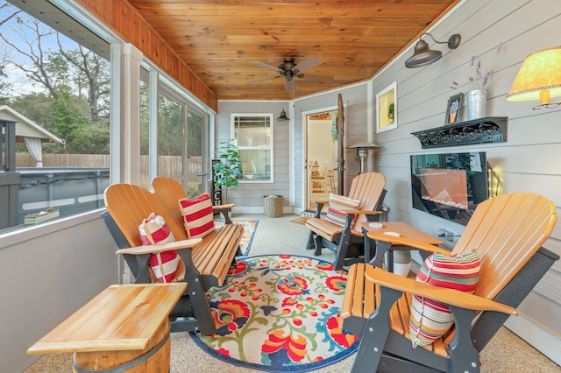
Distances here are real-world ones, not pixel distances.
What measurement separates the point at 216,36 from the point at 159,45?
70cm

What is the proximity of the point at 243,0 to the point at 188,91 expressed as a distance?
2.03m

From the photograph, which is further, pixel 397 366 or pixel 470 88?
pixel 470 88

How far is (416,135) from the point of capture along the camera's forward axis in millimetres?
2824

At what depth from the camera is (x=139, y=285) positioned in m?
1.38

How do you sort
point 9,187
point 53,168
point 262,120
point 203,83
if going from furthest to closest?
point 262,120
point 203,83
point 53,168
point 9,187

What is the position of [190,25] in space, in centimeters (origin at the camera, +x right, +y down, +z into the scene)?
(-102, -183, 286)

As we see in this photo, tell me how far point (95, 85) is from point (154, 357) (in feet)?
7.36

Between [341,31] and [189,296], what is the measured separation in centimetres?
321

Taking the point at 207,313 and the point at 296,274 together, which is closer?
the point at 207,313

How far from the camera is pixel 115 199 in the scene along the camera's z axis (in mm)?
1688

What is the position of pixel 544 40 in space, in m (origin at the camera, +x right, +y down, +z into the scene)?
(1.68, -0.93, 1.59)

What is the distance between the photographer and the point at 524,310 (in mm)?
1741

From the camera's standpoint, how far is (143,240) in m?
1.69

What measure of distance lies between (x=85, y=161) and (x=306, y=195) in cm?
428

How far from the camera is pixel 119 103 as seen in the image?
233 cm

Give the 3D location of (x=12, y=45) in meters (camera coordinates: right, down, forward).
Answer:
(-1.58, -0.83, 1.48)

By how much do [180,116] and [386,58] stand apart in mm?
3335

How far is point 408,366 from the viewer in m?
1.18

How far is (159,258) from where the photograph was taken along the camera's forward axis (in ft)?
5.38

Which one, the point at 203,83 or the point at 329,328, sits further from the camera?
the point at 203,83

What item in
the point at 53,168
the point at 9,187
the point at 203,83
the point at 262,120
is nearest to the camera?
the point at 9,187

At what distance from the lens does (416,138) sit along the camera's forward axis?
9.93ft
